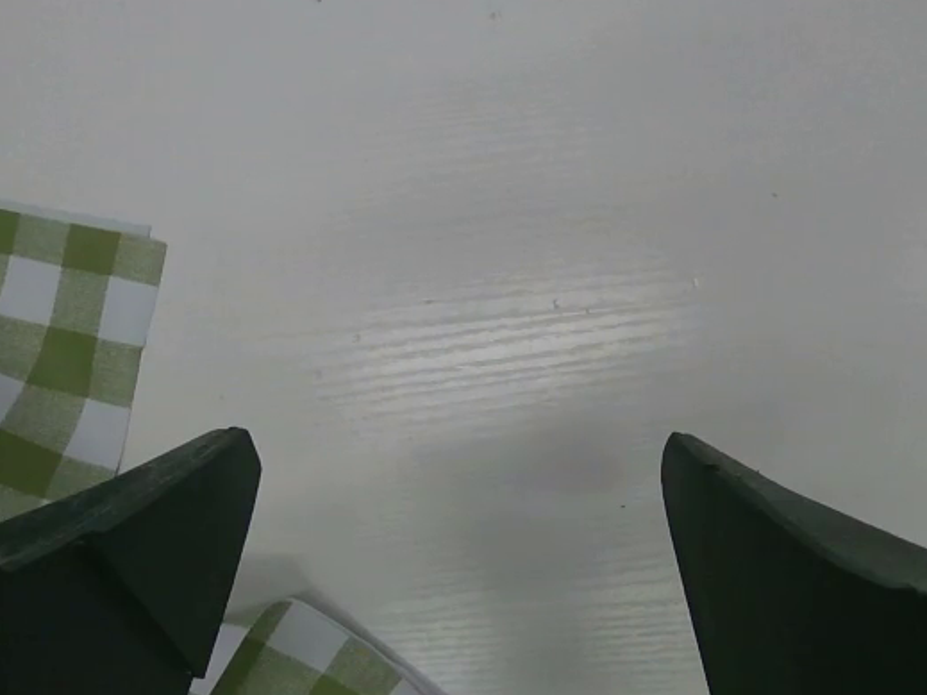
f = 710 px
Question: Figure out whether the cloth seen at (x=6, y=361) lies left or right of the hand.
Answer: left

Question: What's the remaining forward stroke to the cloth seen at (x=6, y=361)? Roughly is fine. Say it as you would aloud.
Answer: nine centimetres

